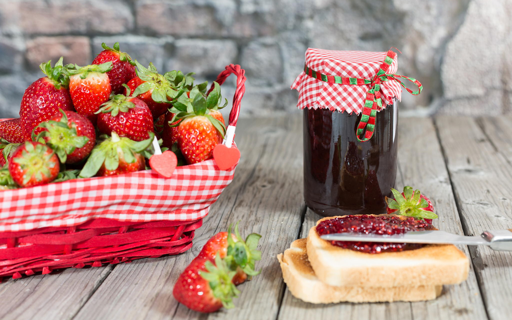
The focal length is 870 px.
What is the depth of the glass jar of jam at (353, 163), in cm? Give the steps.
Edge pixels: (347, 112), (347, 214)
True size ~ 7.6 cm
Apparent size = 214 - 112 = 102 px
Distance from the camera = focal length * true size / apparent size = 870 * 7.6 / 102 = 64.8 cm
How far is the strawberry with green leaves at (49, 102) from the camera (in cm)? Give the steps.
Edge pixels: (62, 57), (25, 139)
True size ~ 6.3 cm
Apparent size = sqrt((62 - 25)**2 + (139 - 57)**2) = 90 px
Distance from the camera = focal length * true size / apparent size = 870 * 6.3 / 90 = 60.9 cm
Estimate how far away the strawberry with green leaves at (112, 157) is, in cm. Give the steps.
Edge pixels: (79, 176), (153, 134)
True size ~ 5.6 cm
Apparent size = sqrt((153 - 79)**2 + (176 - 134)**2) = 85 px
Distance from the camera = focal length * true size / apparent size = 870 * 5.6 / 85 = 57.3 cm
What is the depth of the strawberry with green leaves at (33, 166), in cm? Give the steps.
Edge pixels: (8, 163), (59, 163)
True size ~ 3.3 cm
Apparent size = 59 - 8 = 51 px
Distance from the camera = focal length * true size / apparent size = 870 * 3.3 / 51 = 56.3 cm
